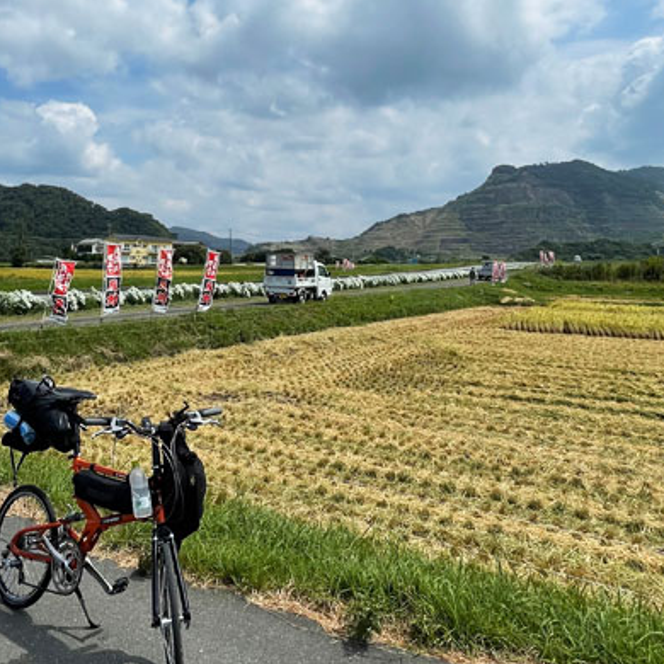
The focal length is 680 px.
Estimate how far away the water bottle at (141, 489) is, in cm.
303.9
